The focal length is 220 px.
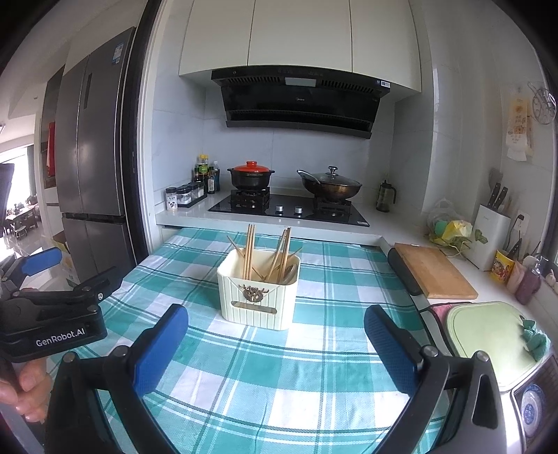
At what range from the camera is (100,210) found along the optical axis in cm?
88.5

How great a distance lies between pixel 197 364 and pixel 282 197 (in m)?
1.083

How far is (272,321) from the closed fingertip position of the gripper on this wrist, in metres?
0.330

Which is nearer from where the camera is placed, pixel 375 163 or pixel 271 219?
pixel 271 219

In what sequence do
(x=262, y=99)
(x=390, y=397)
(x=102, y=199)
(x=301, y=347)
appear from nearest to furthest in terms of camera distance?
(x=390, y=397), (x=301, y=347), (x=102, y=199), (x=262, y=99)

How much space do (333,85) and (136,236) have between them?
1.247 m

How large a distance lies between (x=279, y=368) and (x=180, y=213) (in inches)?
32.63

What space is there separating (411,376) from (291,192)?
4.496 ft

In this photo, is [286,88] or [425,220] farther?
[286,88]

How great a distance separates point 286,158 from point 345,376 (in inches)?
49.10

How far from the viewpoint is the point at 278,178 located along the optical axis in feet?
4.448

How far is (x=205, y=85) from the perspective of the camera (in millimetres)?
1045

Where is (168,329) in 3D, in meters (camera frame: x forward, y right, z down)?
(0.093, -0.054, 0.045)

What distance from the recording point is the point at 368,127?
3.481ft

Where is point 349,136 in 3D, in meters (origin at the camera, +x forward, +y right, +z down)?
(1.187, 0.470, -0.662)

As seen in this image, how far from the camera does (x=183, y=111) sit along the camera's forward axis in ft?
3.186

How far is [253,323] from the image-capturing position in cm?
44.2

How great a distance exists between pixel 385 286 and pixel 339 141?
98.7 centimetres

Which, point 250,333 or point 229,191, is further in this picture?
point 229,191

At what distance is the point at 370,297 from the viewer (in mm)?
550

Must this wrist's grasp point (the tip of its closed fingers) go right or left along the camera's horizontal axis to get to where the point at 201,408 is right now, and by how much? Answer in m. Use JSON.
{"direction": "left", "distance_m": 0.121}

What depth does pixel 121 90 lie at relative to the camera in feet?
1.998

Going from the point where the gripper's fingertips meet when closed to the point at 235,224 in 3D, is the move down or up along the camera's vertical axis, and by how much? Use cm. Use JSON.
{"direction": "up", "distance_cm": 10.6}

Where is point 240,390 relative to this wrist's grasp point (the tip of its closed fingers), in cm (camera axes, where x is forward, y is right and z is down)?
(17.1, -6.0, 21.9)

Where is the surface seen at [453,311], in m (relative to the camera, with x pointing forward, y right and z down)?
(0.365, 0.432, 0.170)

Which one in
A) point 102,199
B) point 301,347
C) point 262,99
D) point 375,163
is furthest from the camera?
point 375,163

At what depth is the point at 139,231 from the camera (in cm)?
88.8
